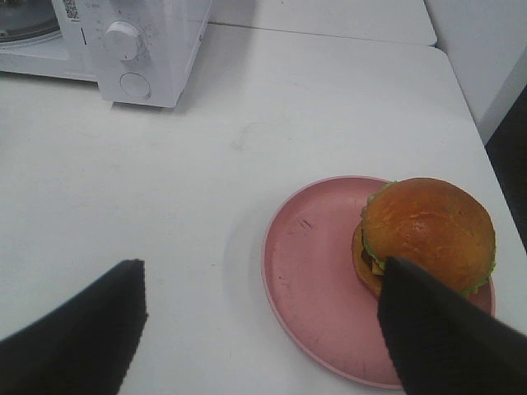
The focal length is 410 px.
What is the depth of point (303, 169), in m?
0.49
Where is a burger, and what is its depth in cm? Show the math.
Pixel: (428, 230)
Edges: (353, 237), (495, 238)
Size in pixels = √((495 − 353)² + (238 − 237)²) = 142 px
True size ≈ 11.8 cm
Depth = focal length × true size / size in pixels = 410 × 11.8 / 142 = 34.1 cm
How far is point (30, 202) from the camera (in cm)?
43.3
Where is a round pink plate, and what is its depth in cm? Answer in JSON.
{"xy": [313, 279], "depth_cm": 39.0}
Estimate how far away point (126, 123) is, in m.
0.52
